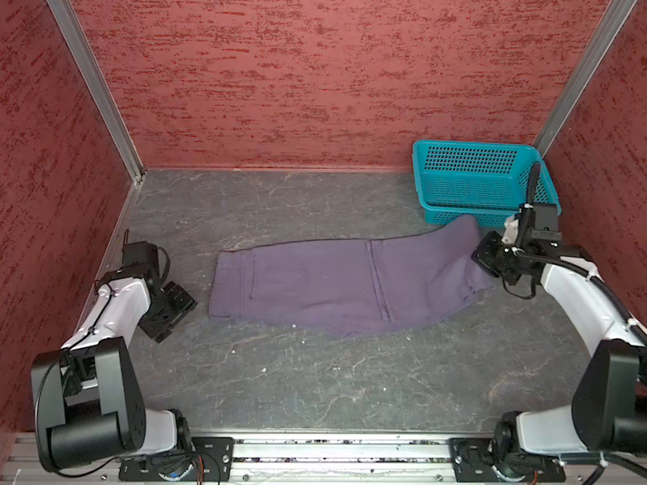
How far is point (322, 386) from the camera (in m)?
0.845
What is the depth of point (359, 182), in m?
1.211
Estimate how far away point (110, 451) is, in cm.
43.3
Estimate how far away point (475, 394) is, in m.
0.837
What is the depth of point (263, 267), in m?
1.014
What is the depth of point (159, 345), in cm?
89.8
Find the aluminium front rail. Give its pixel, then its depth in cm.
(321, 467), 75.1 cm
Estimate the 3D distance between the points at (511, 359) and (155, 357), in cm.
77.2
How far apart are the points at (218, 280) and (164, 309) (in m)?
0.223
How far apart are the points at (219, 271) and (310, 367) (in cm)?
31.3
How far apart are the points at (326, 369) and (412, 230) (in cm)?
44.4
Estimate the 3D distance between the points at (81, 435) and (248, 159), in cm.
90.9
